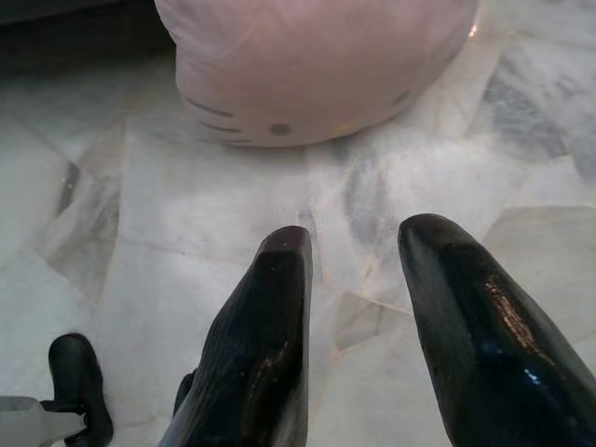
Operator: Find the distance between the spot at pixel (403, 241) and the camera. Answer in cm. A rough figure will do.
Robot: That's 10 cm.
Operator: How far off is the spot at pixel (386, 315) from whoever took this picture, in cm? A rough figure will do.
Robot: Estimated at 65 cm.
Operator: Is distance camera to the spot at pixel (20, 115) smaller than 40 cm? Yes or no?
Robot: No.
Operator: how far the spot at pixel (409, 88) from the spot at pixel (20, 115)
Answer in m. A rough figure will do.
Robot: They're about 0.77 m apart.
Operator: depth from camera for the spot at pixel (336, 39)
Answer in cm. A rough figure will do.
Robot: Maybe 43 cm.
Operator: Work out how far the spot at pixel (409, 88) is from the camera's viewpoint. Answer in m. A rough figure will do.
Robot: About 0.56 m.
